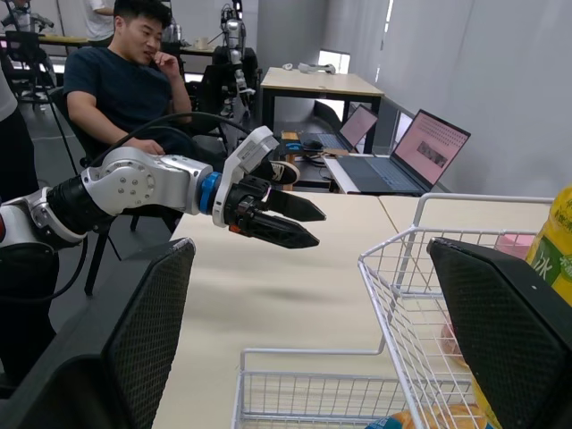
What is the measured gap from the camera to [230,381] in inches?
13.43

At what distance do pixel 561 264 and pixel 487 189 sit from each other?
3.442ft

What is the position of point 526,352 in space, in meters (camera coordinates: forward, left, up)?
(0.065, -0.046, -0.026)

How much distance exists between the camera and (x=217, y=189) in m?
0.373

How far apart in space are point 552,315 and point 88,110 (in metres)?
1.265

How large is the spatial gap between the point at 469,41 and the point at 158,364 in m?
1.367

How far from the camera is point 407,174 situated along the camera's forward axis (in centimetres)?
113.3

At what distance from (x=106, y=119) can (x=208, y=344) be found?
98.1 centimetres

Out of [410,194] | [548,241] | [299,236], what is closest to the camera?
[548,241]

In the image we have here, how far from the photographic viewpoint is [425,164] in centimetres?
106.8

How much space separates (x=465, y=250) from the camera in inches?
3.38

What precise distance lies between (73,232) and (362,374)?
1.119ft

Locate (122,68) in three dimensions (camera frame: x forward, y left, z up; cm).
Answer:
(117.5, 55.6, 50.2)

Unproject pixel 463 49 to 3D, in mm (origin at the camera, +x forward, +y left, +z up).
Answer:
(1161, -598, 561)

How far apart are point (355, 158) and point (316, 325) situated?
93.8 centimetres

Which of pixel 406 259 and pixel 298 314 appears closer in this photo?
pixel 406 259

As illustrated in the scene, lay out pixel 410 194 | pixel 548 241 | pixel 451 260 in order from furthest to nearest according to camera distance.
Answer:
pixel 410 194, pixel 548 241, pixel 451 260

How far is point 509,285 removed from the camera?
0.070 metres

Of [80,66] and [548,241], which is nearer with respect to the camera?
[548,241]

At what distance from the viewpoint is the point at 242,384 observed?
0.973ft

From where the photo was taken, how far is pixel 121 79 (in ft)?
3.859

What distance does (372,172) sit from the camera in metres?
1.141

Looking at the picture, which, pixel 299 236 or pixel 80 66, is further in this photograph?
pixel 80 66
